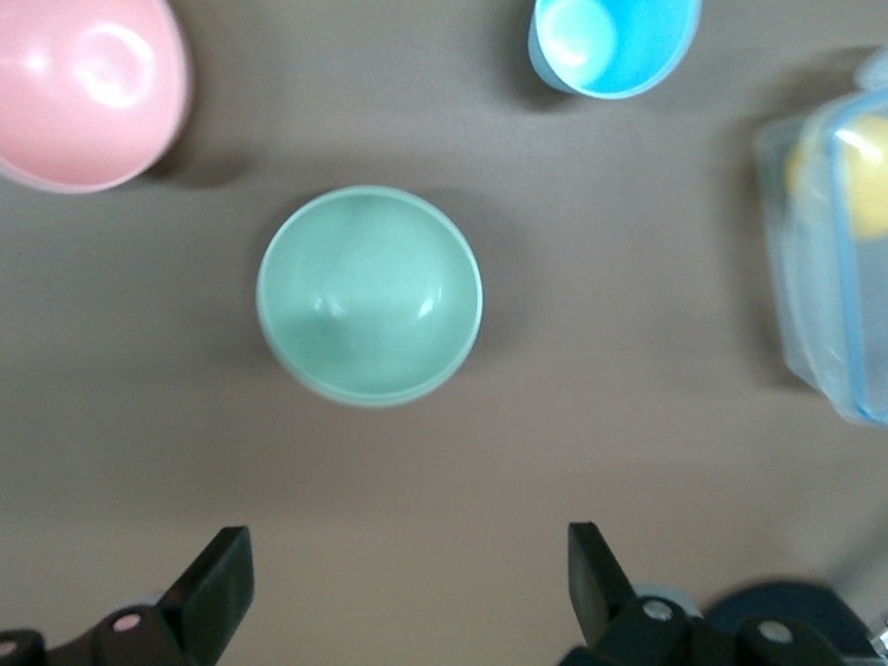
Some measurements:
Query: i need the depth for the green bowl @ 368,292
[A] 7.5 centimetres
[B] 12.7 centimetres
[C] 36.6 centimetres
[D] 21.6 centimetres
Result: C
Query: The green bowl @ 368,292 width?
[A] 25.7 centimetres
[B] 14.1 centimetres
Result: B
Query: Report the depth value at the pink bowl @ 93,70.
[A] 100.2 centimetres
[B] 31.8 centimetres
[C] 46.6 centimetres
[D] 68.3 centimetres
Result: B
